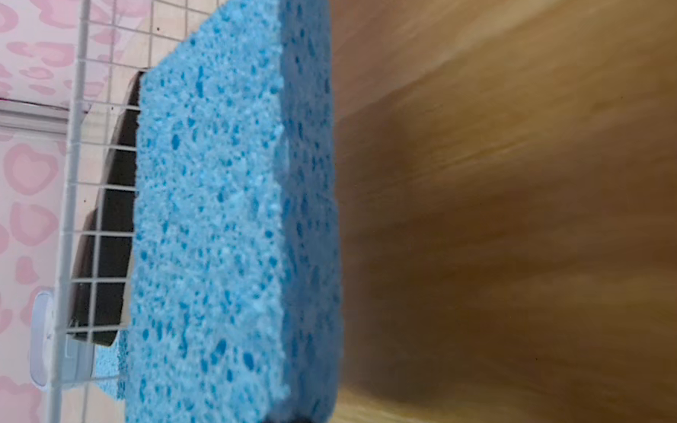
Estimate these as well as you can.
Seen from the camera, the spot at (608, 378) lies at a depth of 93mm.
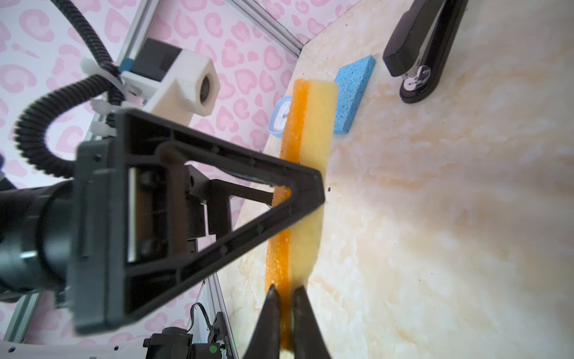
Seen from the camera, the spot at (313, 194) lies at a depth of 88mm.
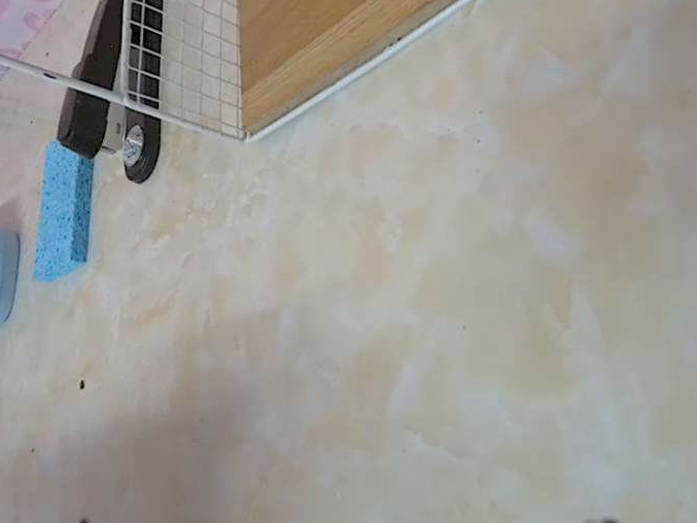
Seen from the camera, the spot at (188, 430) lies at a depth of 408mm.
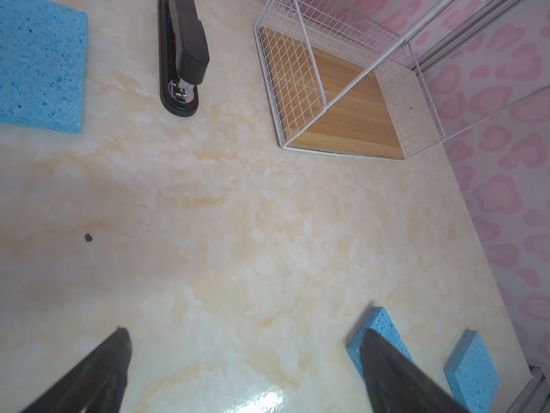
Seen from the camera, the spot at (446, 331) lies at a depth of 428mm.
